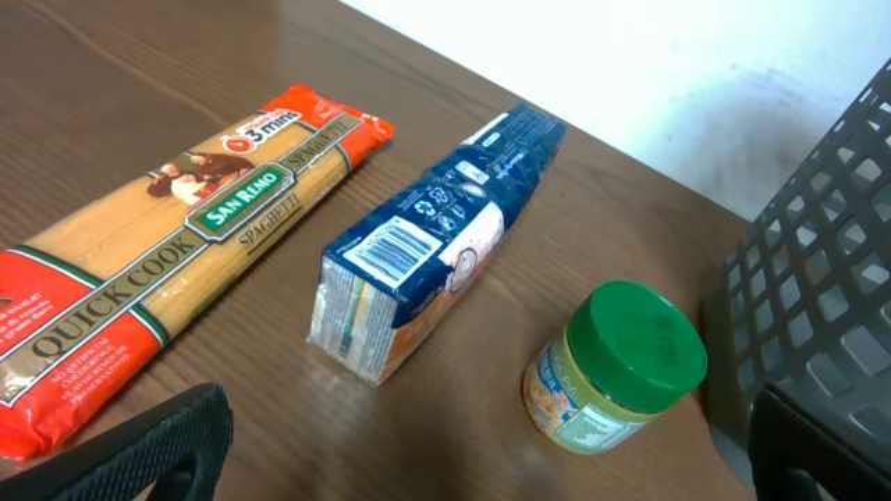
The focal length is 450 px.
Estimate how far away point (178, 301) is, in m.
0.223
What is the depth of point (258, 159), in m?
0.300
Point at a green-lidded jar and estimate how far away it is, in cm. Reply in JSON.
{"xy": [620, 368], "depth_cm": 21.1}
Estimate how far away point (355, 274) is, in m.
0.207
